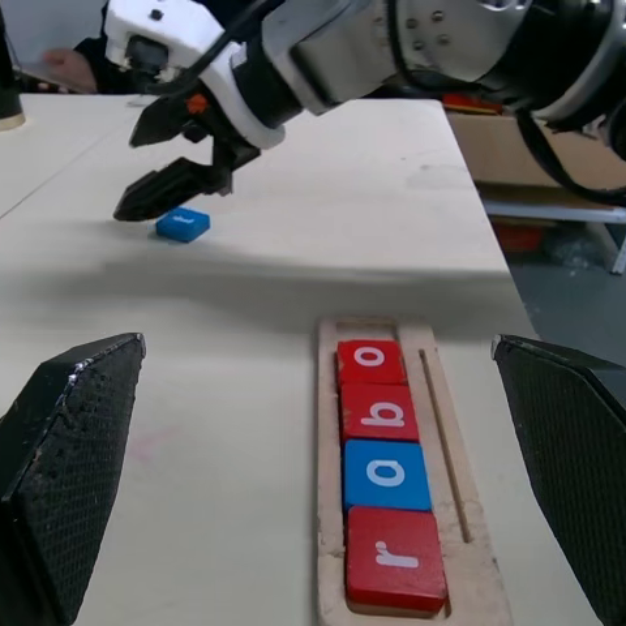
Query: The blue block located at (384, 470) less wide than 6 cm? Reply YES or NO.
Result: YES
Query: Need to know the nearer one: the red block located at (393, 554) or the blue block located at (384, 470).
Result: red block
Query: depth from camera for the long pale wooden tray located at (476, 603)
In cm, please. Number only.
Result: 16.3
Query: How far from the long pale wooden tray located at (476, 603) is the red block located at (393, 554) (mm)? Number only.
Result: 29
